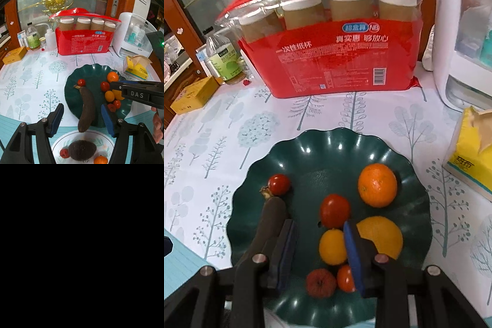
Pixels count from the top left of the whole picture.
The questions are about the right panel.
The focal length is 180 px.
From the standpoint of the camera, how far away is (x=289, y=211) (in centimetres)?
21.3

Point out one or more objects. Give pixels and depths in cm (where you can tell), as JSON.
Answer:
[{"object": "yellow tissue box", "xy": [491, 170]}, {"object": "small yellow fruit", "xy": [332, 247], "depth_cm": 15.7}]

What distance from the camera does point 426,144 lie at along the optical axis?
23.4cm

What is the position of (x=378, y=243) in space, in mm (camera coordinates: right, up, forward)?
(44, -66, 137)

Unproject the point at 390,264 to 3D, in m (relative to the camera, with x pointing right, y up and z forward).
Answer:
(0.030, -0.047, 0.071)

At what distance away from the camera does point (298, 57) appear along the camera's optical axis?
0.779 feet

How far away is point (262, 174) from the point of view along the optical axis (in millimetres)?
232

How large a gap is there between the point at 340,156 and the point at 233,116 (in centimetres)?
26.7

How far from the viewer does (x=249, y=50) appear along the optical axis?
21.7cm

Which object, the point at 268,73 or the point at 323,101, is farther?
the point at 323,101

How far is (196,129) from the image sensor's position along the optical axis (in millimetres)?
364

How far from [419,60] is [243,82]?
17.91 inches

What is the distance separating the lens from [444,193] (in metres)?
0.194

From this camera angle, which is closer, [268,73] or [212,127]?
[268,73]

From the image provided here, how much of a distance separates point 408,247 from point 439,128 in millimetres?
193

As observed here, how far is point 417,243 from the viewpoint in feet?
0.507

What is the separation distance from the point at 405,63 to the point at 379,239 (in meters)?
0.263
